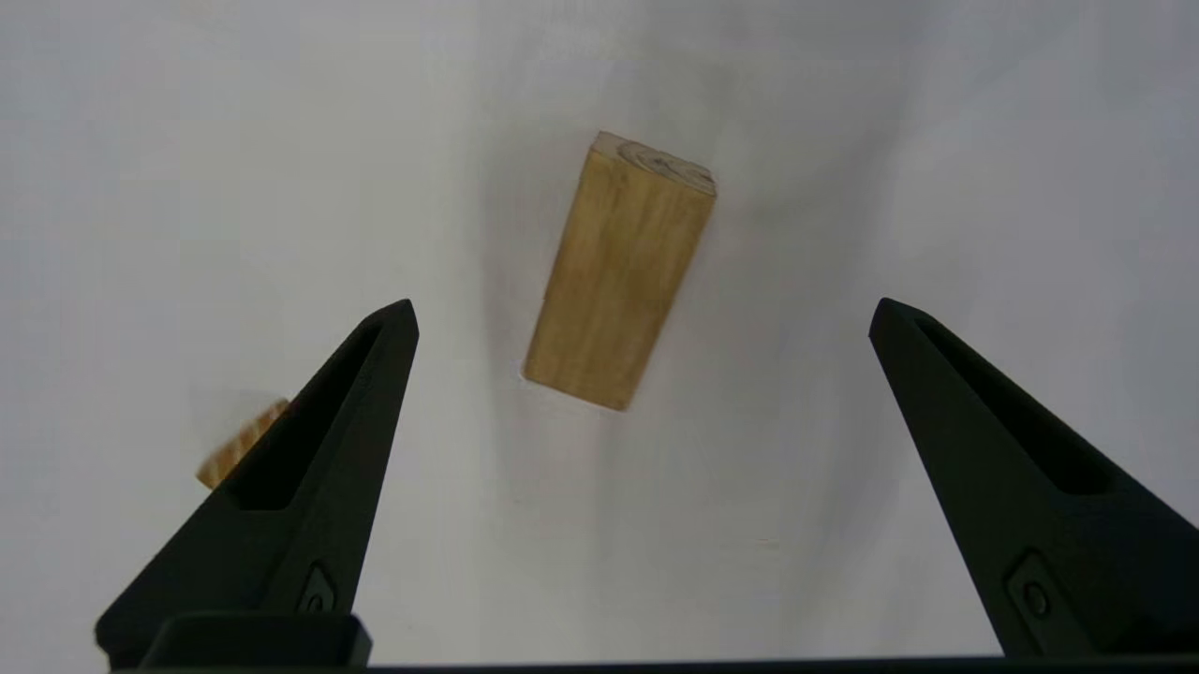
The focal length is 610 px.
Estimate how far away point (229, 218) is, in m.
0.174
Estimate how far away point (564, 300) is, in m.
0.145
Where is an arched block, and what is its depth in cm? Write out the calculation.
Position in the image: (617, 271)
Endpoints: (557, 252), (676, 295)
Size in the image = sqrt((676 - 557)**2 + (295 - 252)**2) = 127 px
Physical size ~ 2.9 cm
Distance from the camera = focal length * physical size / size in the image = 610 * 2.9 / 127 = 13.9 cm
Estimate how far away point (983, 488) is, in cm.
8.8
